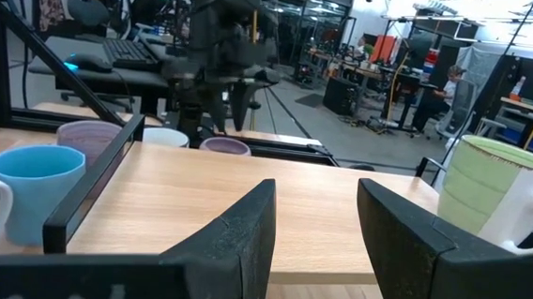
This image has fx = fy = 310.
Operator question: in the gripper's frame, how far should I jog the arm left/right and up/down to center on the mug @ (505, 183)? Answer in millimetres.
Move 151 millimetres to the right and 57 millimetres down.
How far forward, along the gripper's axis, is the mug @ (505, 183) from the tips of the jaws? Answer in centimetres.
10.5 centimetres or so.
